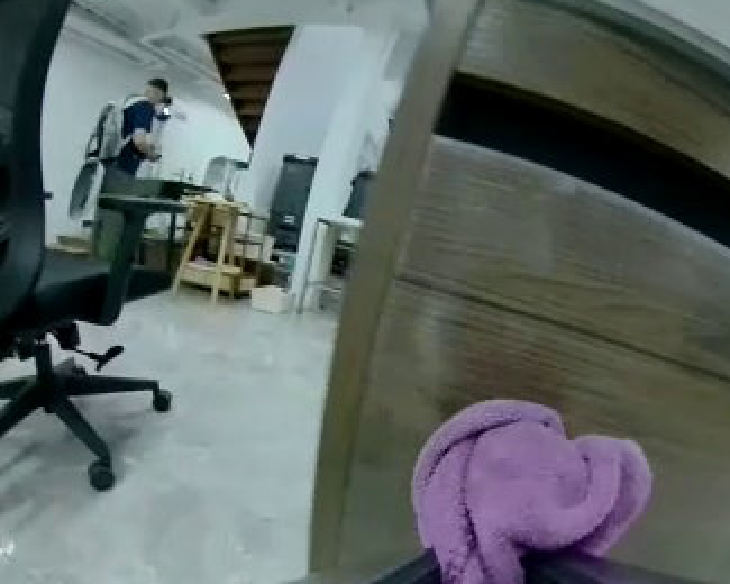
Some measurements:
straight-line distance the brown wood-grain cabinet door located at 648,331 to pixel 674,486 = 0.09 meters.
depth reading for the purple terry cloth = 0.07 meters.
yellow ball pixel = Not in frame.
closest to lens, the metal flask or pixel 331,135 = Not found.
